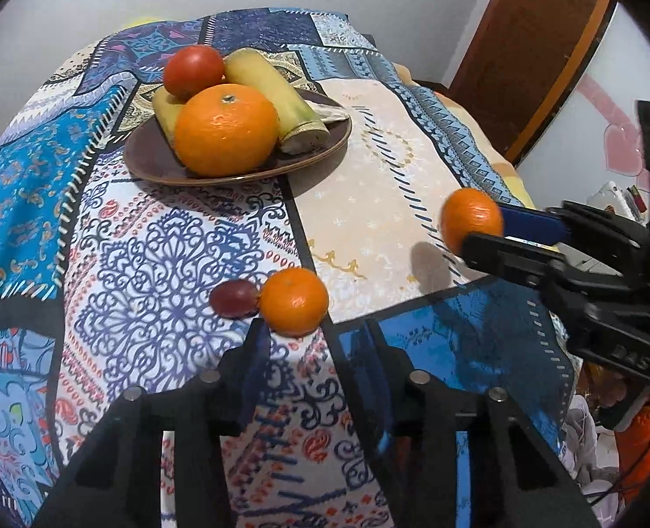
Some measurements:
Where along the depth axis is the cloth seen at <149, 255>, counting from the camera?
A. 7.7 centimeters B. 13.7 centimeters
B. 13.7 centimeters
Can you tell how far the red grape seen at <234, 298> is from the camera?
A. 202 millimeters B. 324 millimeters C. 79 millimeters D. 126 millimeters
D. 126 millimeters
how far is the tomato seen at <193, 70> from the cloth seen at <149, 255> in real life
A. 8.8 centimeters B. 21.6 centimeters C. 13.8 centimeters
C. 13.8 centimeters
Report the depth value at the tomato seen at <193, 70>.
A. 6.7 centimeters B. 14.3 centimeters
B. 14.3 centimeters
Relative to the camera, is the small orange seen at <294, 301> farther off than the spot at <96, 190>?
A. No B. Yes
A. No
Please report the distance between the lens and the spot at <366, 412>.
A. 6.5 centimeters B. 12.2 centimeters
B. 12.2 centimeters
